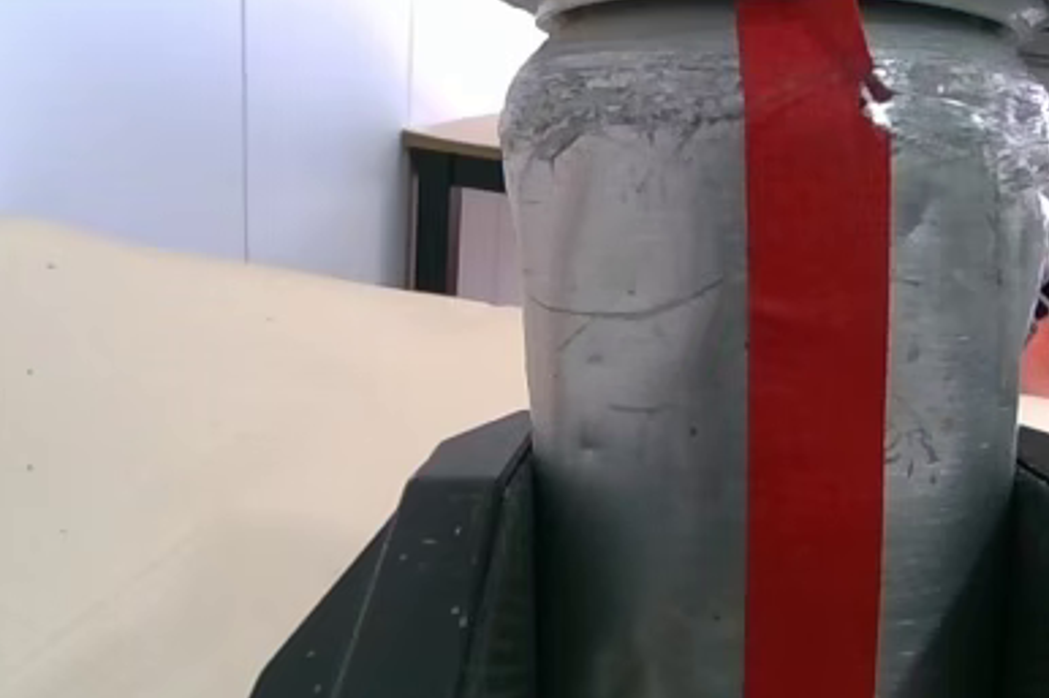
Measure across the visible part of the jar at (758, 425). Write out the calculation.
True size ≈ 3.6 cm
Opposite edges: (536, 425), (1015, 425)
Size in pixels = 1015 - 536 = 479 px
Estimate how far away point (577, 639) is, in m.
0.082
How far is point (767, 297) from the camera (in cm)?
7.0
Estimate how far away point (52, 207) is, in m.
0.844
